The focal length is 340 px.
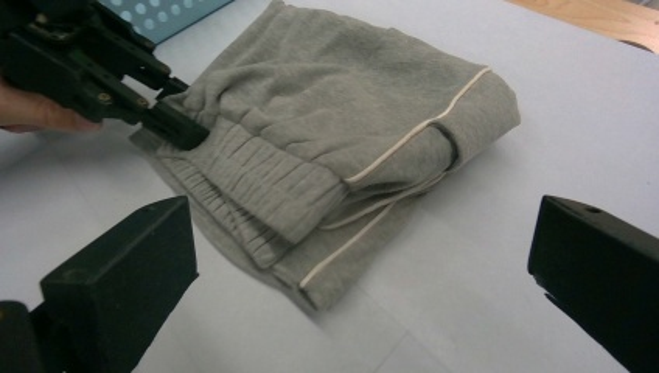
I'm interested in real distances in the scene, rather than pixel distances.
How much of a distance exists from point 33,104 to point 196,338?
17.4cm

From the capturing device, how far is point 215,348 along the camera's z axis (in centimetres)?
18.4

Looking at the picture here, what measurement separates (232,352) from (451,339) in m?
0.117

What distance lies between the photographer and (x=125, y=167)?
26.0cm

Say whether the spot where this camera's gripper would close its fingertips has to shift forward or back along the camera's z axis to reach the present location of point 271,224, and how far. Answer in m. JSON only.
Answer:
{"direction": "forward", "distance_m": 0.059}

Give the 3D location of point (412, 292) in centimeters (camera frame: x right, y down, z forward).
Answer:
(4.8, 5.9, 18.9)

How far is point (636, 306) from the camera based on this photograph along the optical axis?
65mm

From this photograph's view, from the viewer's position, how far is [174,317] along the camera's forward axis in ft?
0.638

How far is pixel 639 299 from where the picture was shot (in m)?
0.064

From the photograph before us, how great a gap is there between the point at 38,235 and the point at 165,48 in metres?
0.204

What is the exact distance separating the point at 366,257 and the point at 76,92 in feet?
0.634

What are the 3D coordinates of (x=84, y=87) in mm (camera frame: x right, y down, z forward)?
(-142, -58, 195)

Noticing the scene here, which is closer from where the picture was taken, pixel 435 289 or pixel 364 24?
pixel 435 289

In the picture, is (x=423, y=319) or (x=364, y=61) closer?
(x=423, y=319)

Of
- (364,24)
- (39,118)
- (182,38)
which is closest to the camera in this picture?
(39,118)

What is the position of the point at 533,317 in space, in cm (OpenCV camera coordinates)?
(10.8, 6.9, 17.6)

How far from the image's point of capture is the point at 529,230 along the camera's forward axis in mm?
201

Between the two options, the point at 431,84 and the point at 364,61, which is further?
the point at 364,61

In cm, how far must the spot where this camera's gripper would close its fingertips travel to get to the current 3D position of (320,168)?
7.0

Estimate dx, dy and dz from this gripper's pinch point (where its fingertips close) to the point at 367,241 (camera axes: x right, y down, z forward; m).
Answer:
(0.013, 0.022, 0.077)

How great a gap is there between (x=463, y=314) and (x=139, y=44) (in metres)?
0.279

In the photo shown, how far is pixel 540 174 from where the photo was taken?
0.719 feet

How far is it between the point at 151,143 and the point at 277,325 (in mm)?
172

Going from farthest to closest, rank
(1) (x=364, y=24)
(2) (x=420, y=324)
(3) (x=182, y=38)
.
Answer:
1. (3) (x=182, y=38)
2. (1) (x=364, y=24)
3. (2) (x=420, y=324)

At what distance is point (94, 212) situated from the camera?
24.0 centimetres

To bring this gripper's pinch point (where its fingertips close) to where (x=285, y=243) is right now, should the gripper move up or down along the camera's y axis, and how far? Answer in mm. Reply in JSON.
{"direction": "down", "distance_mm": 23}

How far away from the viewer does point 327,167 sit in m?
0.176
